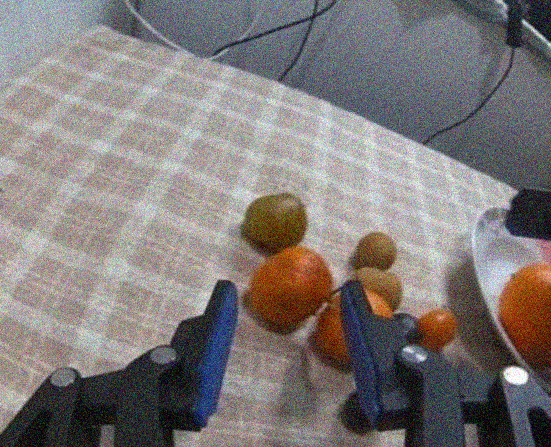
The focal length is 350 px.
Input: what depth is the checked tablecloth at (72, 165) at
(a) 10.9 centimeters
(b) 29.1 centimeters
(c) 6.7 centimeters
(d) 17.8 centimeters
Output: (d) 17.8 centimeters
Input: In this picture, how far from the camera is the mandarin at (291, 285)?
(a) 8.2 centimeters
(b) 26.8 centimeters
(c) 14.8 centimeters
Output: (c) 14.8 centimeters
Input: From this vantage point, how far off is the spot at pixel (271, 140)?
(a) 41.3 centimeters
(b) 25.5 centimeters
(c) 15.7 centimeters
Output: (b) 25.5 centimeters
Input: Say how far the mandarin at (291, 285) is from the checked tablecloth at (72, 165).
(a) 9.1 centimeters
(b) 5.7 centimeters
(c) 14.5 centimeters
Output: (c) 14.5 centimeters
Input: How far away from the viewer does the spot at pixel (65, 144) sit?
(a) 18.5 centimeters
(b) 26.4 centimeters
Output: (a) 18.5 centimeters
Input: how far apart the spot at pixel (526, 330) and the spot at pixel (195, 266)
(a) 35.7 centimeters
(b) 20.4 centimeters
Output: (b) 20.4 centimeters
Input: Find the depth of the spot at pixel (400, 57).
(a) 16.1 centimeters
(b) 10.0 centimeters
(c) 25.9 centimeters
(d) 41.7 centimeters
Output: (d) 41.7 centimeters
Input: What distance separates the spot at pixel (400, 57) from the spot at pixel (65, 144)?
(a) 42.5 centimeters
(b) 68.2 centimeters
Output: (a) 42.5 centimeters
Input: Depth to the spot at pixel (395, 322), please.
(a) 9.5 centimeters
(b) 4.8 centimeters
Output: (a) 9.5 centimeters
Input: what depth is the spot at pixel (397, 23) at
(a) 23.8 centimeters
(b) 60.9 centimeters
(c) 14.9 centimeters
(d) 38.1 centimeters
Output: (d) 38.1 centimeters
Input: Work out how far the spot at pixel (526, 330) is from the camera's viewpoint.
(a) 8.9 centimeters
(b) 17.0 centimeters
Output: (b) 17.0 centimeters
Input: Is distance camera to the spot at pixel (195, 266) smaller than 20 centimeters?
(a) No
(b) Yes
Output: (b) Yes
